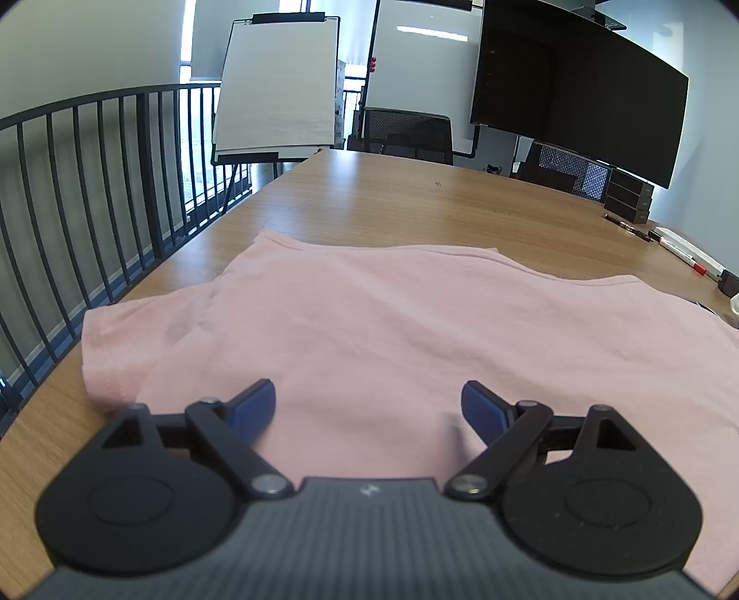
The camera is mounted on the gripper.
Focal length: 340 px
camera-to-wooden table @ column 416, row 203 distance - 44.2cm
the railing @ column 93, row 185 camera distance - 89.3cm
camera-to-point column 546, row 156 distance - 130.3cm
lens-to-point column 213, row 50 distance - 131.7cm
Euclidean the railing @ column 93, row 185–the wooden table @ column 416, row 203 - 122.3cm
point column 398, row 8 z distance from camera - 107.1cm
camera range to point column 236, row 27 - 107.5cm
